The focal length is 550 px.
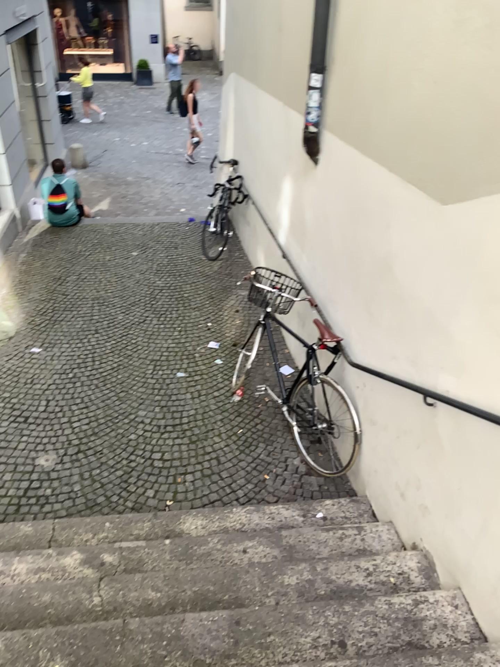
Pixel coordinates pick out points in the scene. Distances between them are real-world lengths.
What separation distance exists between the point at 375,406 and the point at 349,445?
47 centimetres

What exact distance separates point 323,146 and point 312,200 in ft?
1.54

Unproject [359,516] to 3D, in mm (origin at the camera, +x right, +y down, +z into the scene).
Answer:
(625, 1073, 3125)

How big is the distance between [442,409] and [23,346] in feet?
12.5

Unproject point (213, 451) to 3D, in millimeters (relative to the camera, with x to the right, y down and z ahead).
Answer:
(-251, 882, 3912)

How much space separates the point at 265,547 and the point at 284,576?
30 cm

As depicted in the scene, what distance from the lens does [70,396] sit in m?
4.37

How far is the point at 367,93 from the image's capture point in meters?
3.13

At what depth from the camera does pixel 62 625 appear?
7.12 ft

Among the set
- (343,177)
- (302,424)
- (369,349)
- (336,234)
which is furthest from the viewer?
(302,424)

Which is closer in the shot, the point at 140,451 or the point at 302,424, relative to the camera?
the point at 140,451

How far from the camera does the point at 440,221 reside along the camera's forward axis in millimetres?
2443

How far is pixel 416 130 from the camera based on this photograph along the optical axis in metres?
2.58

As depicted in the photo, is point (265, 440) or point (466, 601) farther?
point (265, 440)

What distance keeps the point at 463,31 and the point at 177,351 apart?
3.47 m

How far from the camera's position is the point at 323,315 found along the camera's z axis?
168 inches

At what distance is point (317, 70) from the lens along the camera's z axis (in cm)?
373

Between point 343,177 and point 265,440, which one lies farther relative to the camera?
point 265,440

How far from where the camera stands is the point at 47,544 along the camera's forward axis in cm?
292

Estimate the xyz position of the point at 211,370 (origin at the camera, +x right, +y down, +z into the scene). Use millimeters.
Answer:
(-327, 376, 4746)

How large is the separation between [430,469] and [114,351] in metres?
3.14

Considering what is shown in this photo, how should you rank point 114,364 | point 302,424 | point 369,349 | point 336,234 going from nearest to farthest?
1. point 369,349
2. point 336,234
3. point 302,424
4. point 114,364

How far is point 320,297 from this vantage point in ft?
14.2
